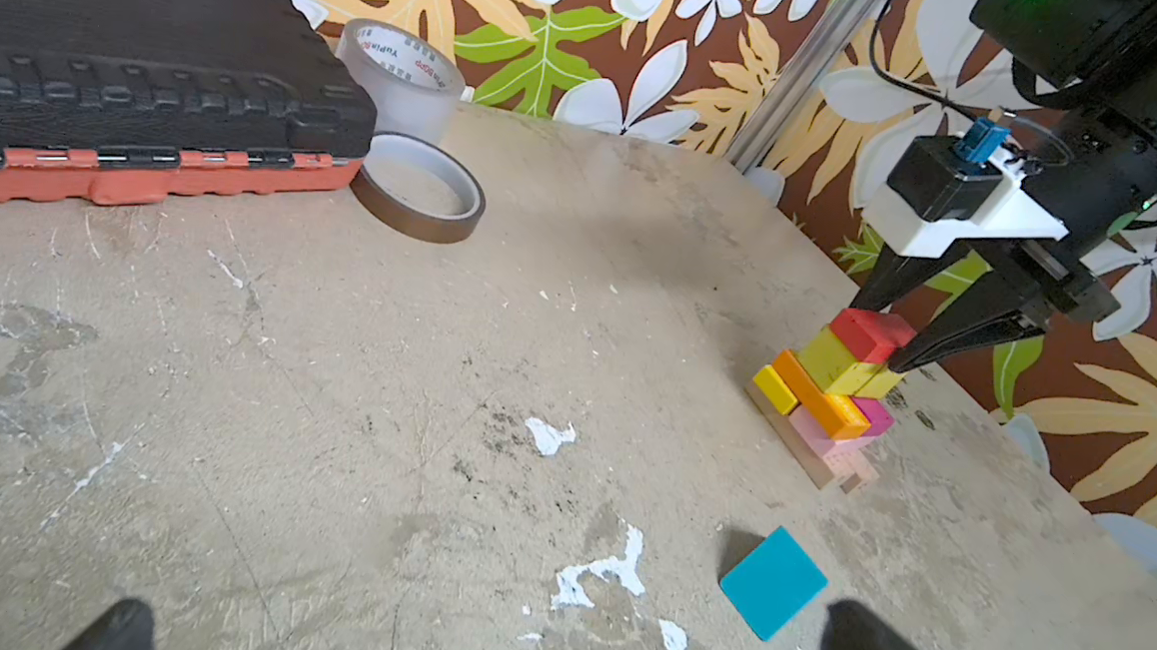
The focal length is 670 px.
Input: If the right half of the photo were blacked out, could you still see the red block @ (873, 332)?
Output: no
Input: If you swept your gaze across the photo from one side edge to the other, which edge, left or right, should you start from to reach the red block @ (873, 332) as early as possible?
Output: right
Input: Relative to the teal block @ (773, 582), is the camera's pointing error a rightward one?
Output: no
